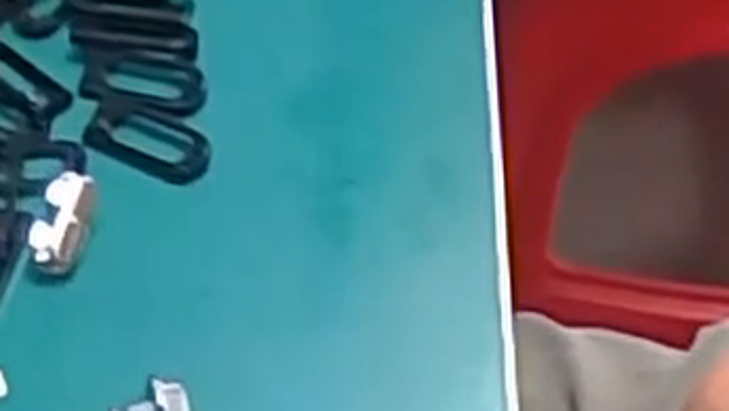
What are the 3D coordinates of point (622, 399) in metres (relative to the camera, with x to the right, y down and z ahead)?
(0.080, 0.060, 0.497)

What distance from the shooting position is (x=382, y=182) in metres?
0.329

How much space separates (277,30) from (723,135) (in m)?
0.814

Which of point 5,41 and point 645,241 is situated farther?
point 645,241

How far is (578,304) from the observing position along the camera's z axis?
0.955m

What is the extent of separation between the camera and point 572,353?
0.529 m

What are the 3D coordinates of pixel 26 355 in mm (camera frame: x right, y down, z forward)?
(-67, 30, 307)

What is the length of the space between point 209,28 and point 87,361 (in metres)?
0.083

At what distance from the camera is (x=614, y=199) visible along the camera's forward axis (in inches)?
45.19

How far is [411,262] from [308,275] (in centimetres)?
2.1

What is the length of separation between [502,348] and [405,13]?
85 mm

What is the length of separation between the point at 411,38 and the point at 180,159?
6.0 centimetres

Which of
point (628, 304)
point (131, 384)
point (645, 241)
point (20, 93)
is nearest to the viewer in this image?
point (131, 384)

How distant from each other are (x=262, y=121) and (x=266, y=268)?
1.42 inches

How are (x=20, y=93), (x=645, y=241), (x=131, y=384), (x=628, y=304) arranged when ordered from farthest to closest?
(x=645, y=241) > (x=628, y=304) > (x=20, y=93) > (x=131, y=384)

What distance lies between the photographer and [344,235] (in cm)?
32.4

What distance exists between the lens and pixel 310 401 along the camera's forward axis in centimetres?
30.4

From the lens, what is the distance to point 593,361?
524mm

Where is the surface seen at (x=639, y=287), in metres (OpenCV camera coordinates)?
(0.164, 0.049, 0.948)

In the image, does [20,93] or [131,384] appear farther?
[20,93]

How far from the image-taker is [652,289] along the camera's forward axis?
947mm

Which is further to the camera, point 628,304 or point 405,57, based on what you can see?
point 628,304

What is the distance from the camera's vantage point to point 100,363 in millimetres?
307
